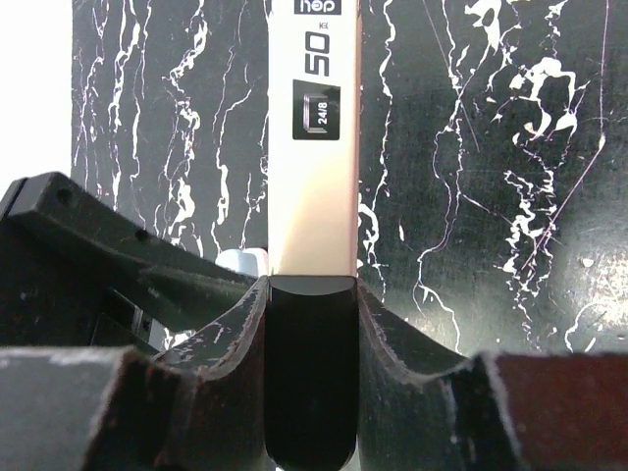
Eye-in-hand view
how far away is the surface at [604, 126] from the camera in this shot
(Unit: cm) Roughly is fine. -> Looks like 19 centimeters.
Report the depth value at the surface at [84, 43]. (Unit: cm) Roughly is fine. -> The depth is 46 centimeters.
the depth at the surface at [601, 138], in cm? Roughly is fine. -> Roughly 19 centimeters from the viewpoint.
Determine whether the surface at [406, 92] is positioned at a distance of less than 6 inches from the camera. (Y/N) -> N.
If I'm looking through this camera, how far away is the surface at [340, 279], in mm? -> 120 millimeters or so.
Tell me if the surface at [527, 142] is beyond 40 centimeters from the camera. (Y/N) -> N.
